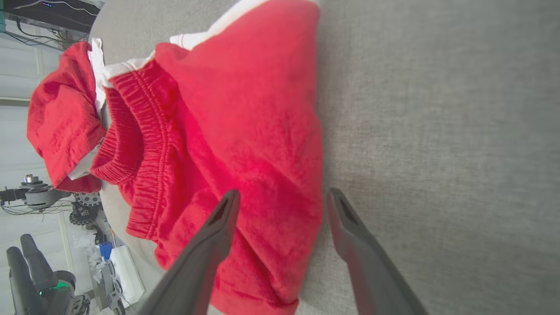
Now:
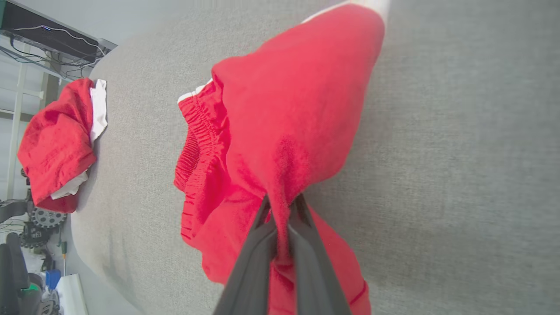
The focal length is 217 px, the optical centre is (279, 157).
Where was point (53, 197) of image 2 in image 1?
[71, 177]
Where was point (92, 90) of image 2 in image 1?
[89, 53]
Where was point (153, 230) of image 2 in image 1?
hidden
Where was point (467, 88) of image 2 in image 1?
out of view
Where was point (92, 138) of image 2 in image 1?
[98, 108]
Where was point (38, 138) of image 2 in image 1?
[43, 115]
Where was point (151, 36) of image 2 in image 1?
out of view
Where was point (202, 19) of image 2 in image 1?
out of view
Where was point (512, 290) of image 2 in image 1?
out of view
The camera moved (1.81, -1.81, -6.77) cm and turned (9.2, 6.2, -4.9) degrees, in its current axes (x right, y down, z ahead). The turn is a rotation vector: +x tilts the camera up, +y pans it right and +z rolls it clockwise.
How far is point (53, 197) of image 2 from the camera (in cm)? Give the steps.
Same point in image 1: (71, 177)
Lens distortion: too large to triangulate
Depth ≈ 39.0 cm
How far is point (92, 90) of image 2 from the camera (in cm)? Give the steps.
Same point in image 1: (89, 53)
Lens distortion: too large to triangulate
Depth ≈ 43.1 cm
